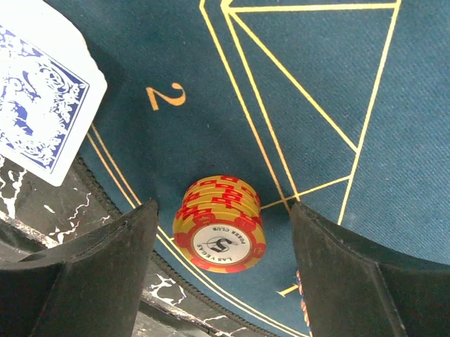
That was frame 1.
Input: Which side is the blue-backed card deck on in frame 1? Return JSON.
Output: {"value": "left"}
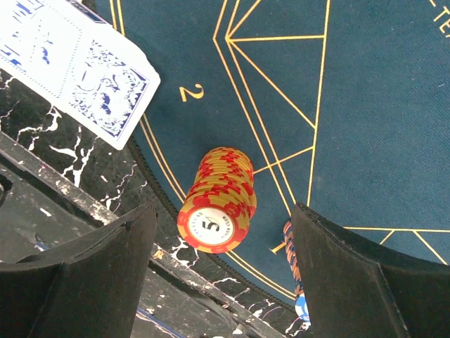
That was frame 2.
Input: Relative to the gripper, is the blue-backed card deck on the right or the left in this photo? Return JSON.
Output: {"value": "left"}
